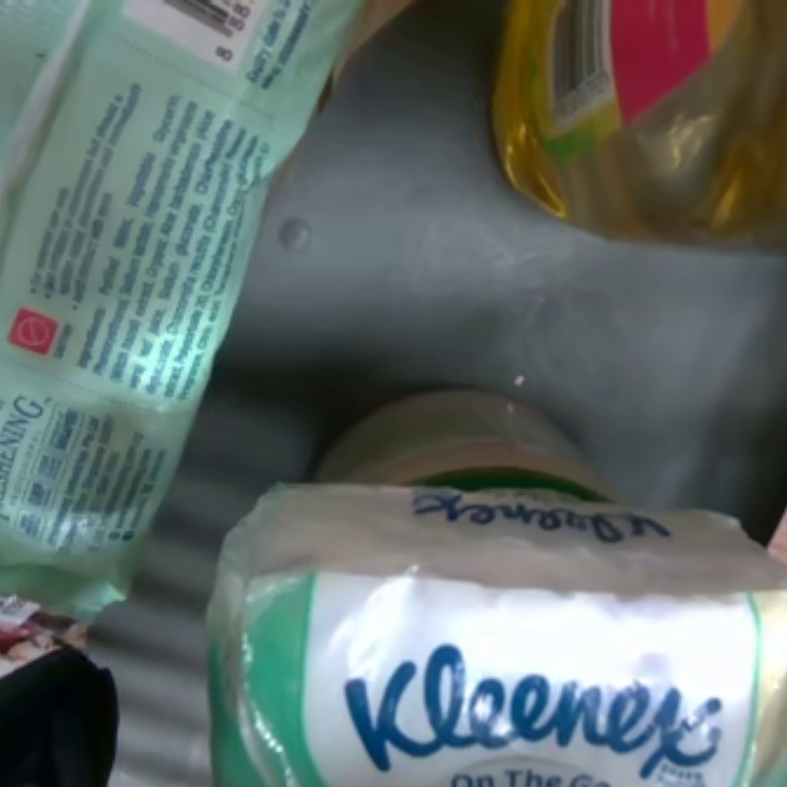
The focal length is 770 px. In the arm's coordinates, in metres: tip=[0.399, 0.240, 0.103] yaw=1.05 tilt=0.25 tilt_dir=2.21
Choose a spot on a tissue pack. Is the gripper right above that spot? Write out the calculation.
Tissue pack: pixel (513, 682)
Where the gripper would land: (427, 492)
Offset right in the picture ≈ 0.001 m
Offset up in the picture ≈ 0.022 m (as if seen from straight overhead; perspective puts the point's pixel below the landing spot)
Picture right, in the arm's axes = (cos(yaw), sin(yaw)) = (cos(1.05), sin(1.05)) = (0.498, 0.867)
Picture up, in the arm's axes = (-sin(yaw), cos(yaw)) = (-0.867, 0.498)
Move = offset right · picture right + offset up · picture up = 0.001 · (0.498, 0.867) + 0.022 · (-0.867, 0.498) = (-0.019, 0.012) m
New position = tip + move = (0.399, 0.240) + (-0.019, 0.012) = (0.380, 0.252) m
Length of the move = √((-0.019)² + 0.012²) = 0.022 m
Lined up (within 0.02 m)? 0.022 ≥ 0.02, so no
